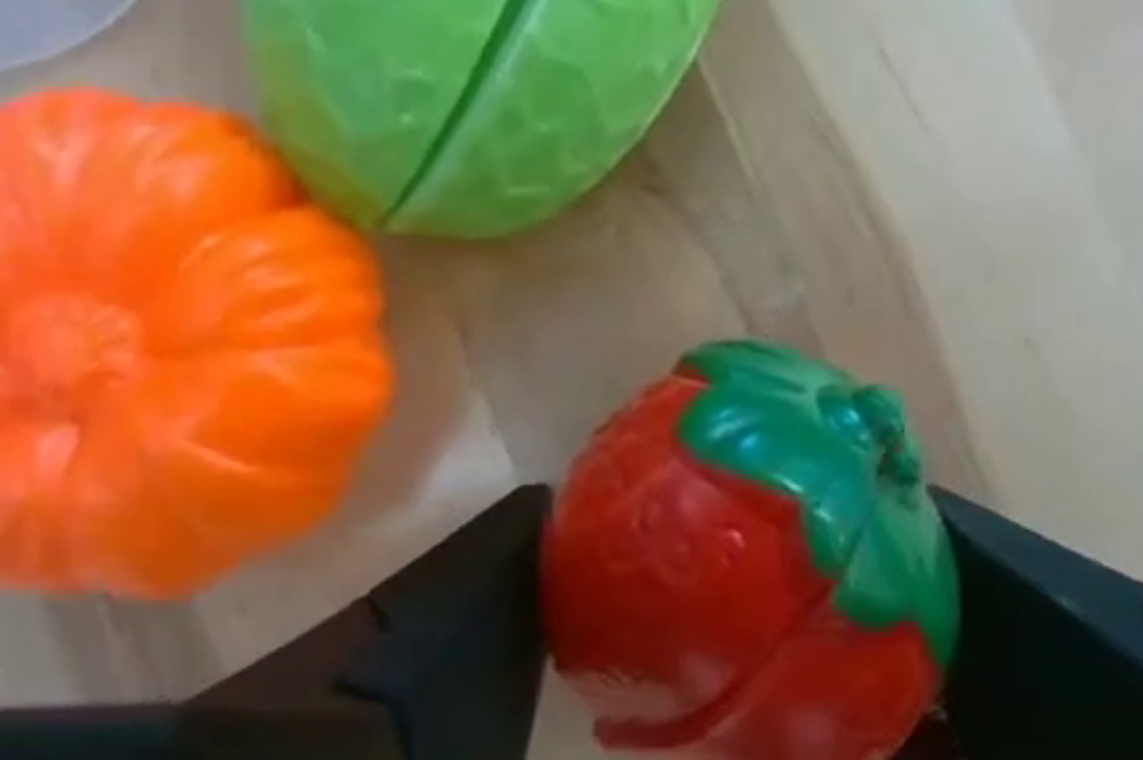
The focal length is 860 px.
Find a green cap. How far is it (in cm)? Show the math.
Location: (785, 433)
Edges: (718, 344), (958, 600)
Size in pixels = sqrt((958 - 718)^2 + (600 - 344)^2) = 351 px
Physical size: about 3.4 cm
Distance = focal length * physical size / size in pixels = 860 * 3.4 / 351 = 8.3 cm
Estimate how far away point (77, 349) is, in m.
0.077
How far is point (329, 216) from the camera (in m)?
0.089
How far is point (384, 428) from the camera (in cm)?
11.2
